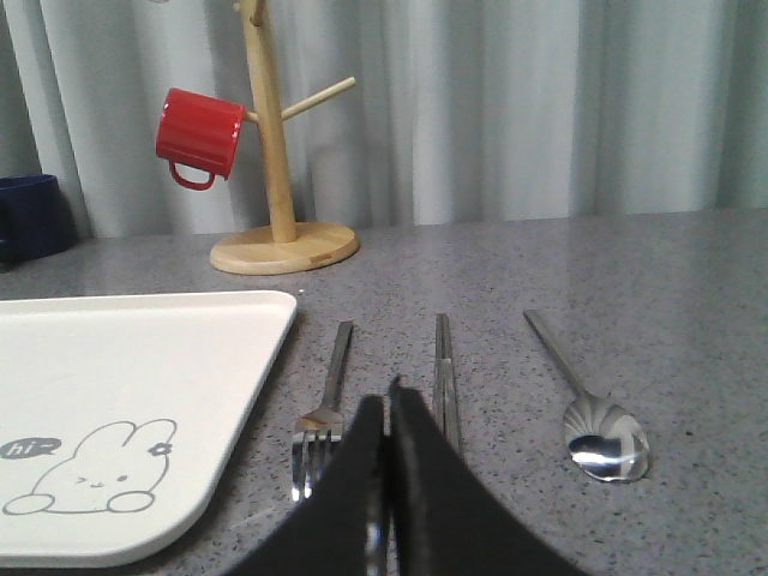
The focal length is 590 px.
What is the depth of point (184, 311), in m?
0.46
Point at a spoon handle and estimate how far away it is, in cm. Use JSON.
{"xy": [534, 317], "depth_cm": 41.8}
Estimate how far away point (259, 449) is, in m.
0.29
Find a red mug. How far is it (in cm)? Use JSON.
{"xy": [198, 132], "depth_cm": 52.1}
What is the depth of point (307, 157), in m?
0.67
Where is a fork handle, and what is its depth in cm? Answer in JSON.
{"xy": [345, 329], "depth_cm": 41.9}
